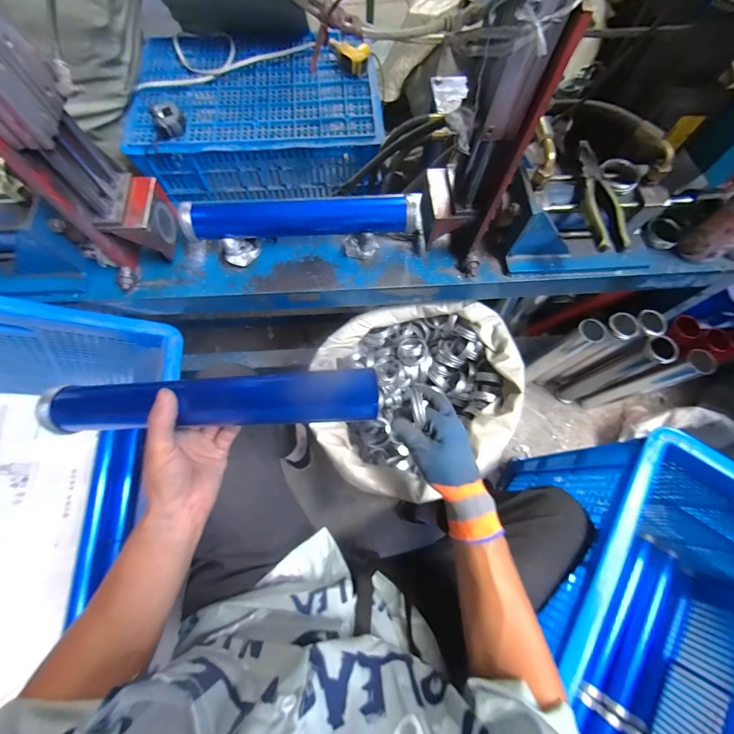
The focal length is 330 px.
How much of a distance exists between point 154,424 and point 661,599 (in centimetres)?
105.9

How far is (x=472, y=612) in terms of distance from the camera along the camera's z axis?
362 mm

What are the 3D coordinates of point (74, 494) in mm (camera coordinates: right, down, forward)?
(-733, 318, 823)

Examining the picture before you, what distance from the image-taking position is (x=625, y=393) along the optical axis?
87.8 centimetres

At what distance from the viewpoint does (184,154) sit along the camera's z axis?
0.812 meters

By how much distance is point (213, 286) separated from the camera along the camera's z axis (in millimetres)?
542

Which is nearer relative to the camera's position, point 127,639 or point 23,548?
point 127,639

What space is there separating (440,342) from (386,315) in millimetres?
142

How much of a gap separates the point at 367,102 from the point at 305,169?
22.8 cm

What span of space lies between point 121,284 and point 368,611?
0.596 m

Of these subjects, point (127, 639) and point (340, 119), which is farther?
point (340, 119)

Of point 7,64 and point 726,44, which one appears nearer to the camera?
point 7,64

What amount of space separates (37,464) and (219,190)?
83.9cm

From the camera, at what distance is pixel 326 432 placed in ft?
1.812

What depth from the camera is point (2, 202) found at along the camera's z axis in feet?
1.532

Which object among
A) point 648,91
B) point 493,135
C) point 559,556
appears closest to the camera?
point 493,135

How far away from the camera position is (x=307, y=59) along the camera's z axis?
0.901 meters

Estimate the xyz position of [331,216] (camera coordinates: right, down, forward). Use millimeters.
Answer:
(-61, -257, 561)

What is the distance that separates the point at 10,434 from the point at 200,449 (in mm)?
786

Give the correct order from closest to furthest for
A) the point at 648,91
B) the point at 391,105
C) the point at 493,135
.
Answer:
1. the point at 493,135
2. the point at 648,91
3. the point at 391,105

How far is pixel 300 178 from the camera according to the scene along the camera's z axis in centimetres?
90.6

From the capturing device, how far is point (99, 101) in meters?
0.741

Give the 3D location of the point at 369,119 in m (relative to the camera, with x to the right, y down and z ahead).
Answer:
(0.007, -0.625, 0.828)
